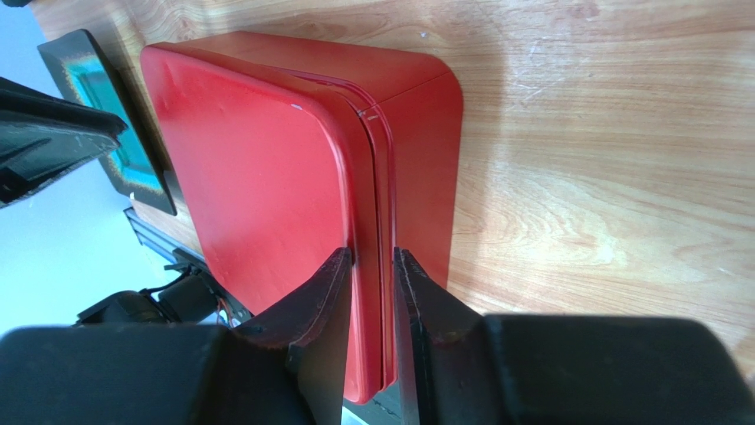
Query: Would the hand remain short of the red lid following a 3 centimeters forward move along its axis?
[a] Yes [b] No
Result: [a] Yes
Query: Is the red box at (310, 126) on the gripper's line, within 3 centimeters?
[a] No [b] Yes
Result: [a] No
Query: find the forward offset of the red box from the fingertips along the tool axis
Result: 2.4 centimeters
